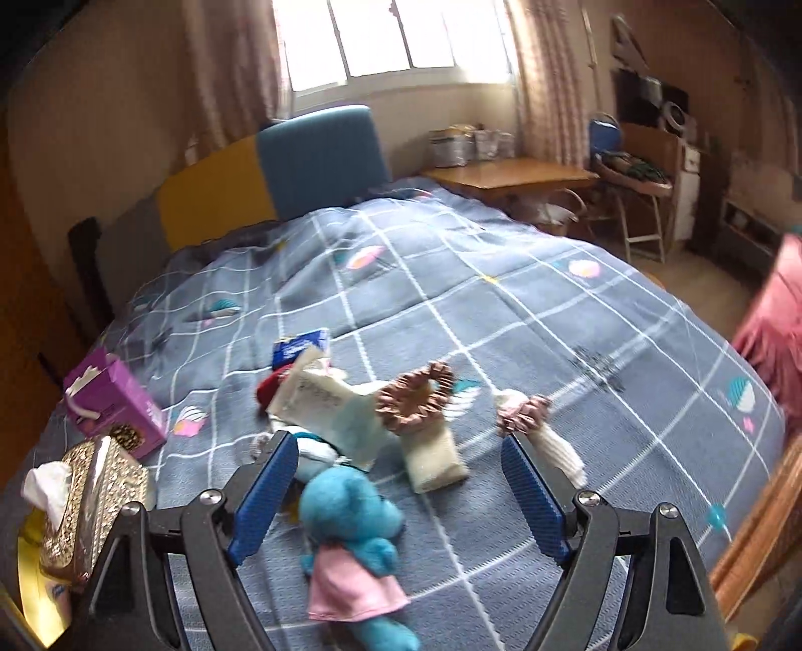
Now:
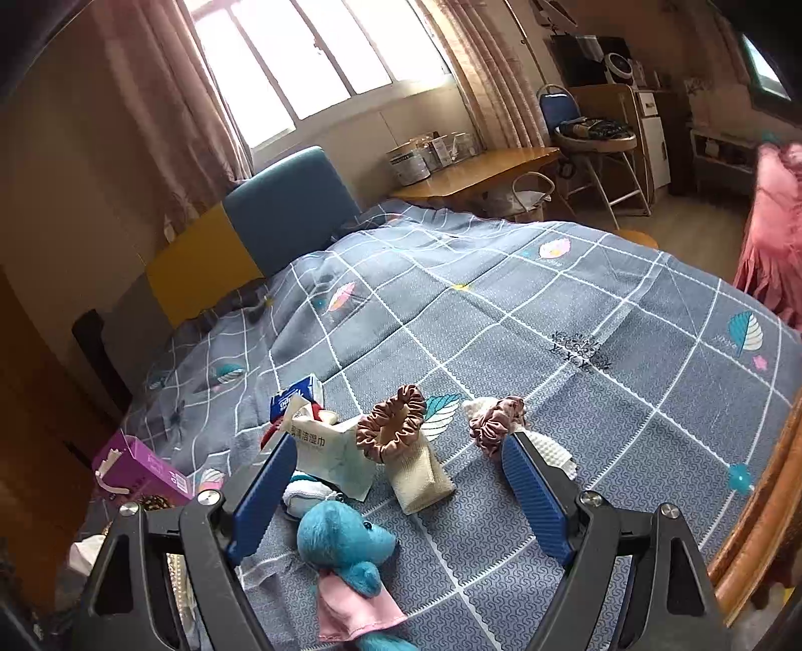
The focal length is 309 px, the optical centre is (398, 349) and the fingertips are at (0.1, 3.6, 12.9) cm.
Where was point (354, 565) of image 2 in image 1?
[369, 540]
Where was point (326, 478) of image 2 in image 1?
[331, 440]
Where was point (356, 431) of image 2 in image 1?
[377, 397]
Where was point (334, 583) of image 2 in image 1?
[341, 557]
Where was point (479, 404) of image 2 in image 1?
[508, 396]
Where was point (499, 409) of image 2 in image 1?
[531, 405]
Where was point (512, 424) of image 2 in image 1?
[541, 422]
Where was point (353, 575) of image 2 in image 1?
[367, 552]
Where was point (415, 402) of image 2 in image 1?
[446, 380]
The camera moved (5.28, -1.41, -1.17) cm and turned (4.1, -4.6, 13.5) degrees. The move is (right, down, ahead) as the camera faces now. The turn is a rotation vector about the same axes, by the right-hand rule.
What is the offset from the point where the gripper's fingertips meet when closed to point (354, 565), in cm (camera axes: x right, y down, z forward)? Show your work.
Match in image 1: (369, 540)
Lens distortion: too large to triangulate
Estimated depth ≈ 16.8 cm
Right of the camera ≈ -2.9 cm
Down from the camera ≈ 14.4 cm
From the fingertips = (right, down, depth) − fingertips = (-2.9, 14.4, 16.8) − (0.1, 3.6, 12.9) = (-3.0, 10.8, 3.9) cm
Between the fingers? no
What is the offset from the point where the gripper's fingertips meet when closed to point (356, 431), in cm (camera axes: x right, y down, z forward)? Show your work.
Match in image 1: (377, 397)
Lens distortion: small
With the camera's turn undone = (377, 397) rotated by (-4.1, 4.6, -13.5) degrees = (416, 420)
Parallax in x = 416 − 356 = 60 px
Pixels from centre = 416 − 398 = 18 px
Depth = (focal length × move right − pixels from centre × move ahead) ÷ parallax = (309 × 5.28 − 18 × (-1.17)) ÷ 60 = (1631.52 − (-21.06)) ÷ 60 = 1652.58 ÷ 60 = 27.5 cm
Right of the camera ≈ -3.9 cm
Down from the camera ≈ 7.5 cm
From the fingertips = (right, down, depth) − fingertips = (-3.9, 7.5, 27.5) − (0.1, 3.6, 12.9) = (-4.0, 3.9, 14.6) cm
Between the fingers? no
